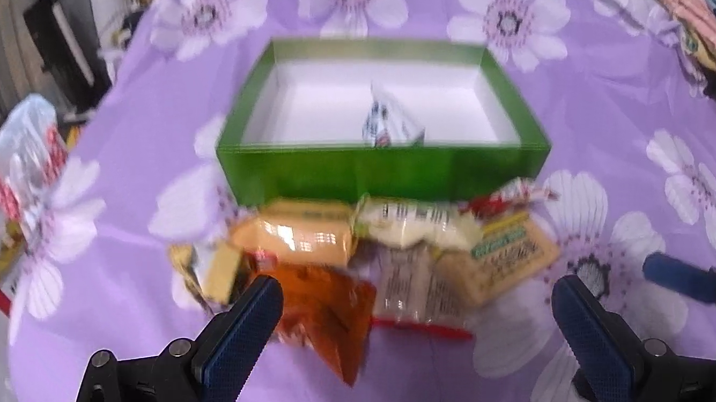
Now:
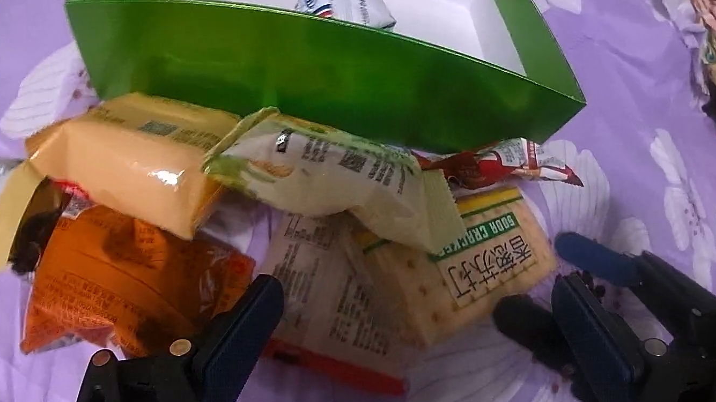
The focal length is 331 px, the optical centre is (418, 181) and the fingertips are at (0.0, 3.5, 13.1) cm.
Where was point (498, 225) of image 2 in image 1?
[513, 235]
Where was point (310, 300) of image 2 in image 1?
[411, 292]
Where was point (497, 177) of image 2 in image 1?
[504, 207]
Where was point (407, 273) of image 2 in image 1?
[461, 268]
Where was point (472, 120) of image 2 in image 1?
[485, 176]
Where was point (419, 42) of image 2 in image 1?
[439, 146]
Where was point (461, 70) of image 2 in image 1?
[471, 152]
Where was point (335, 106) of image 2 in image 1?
[402, 186]
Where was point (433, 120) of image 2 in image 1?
[462, 181]
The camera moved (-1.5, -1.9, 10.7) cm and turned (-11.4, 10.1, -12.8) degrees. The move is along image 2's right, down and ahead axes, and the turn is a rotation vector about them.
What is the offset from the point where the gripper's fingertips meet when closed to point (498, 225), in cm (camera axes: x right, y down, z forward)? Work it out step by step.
Match in image 1: (513, 235)
Lens distortion: small
Corrected for the turn = (513, 235) rotated by (11.4, -10.1, 12.8) degrees = (445, 181)
Parallax in x = 445 - 498 = -53 px
Pixels from centre = 445 - 418 = 27 px
Depth = (focal length · move right - pixels from centre · move ahead) / parallax = (331 · (-1.5) - 27 · 10.7) / (-53) = (-496.5 - 288.9) / (-53) = -785.4 / (-53) = 14.8 cm
Right of the camera = (x - centre x) · depth / focal length = (498 - 418) · 14.8 / 331 = 3.6 cm
Down from the camera = (y - centre y) · depth / focal length = (225 - 181) · 14.8 / 331 = 2.0 cm
From the fingertips = (right, down, depth) - fingertips = (3.6, 2.0, 14.8) - (0.0, 3.5, 13.1) = (3.6, -1.5, 1.7) cm
Between the fingers? no
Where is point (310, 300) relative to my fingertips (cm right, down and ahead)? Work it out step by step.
Match in image 1: (411, 292)
Lens distortion: small
Corrected for the turn = (411, 292) rotated by (11.4, -10.1, 12.8) degrees = (337, 214)
Parallax in y = 214 - 300 = -86 px
Pixels from centre = 214 - 181 = 33 px
Depth = (focal length · move down - pixels from centre · move ahead) / parallax = (331 · (-1.9) - 33 · 10.7) / (-86) = (-628.9 - 353.1) / (-86) = -982 / (-86) = 11.4 cm
Right of the camera ≈ -4.1 cm
Down from the camera ≈ 4.5 cm
From the fingertips = (right, down, depth) - fingertips = (-4.1, 4.5, 11.4) - (0.0, 3.5, 13.1) = (-4.1, 1.0, -1.7) cm
Between the fingers? maybe
